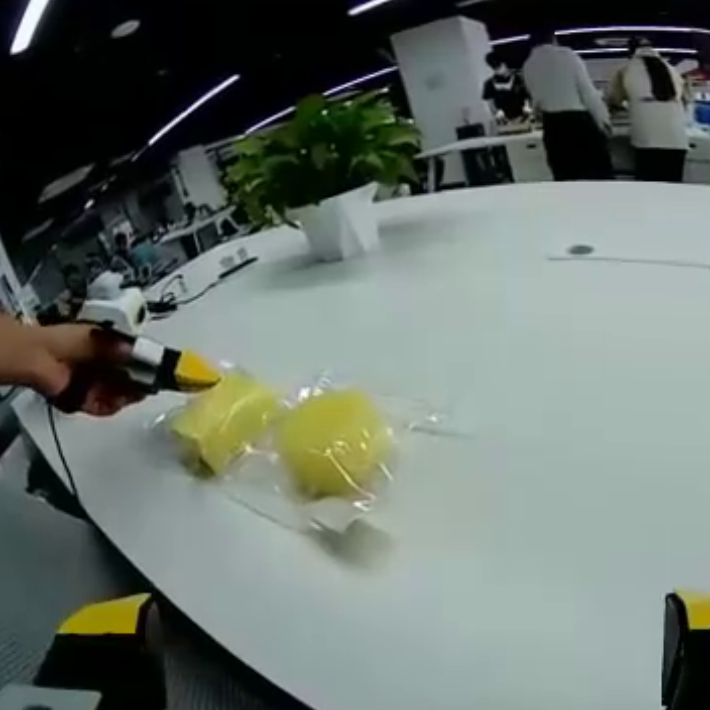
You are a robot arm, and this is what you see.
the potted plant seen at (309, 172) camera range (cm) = 64.8
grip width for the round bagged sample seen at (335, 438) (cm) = 7.8
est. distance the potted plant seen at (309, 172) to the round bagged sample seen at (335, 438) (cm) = 59.2
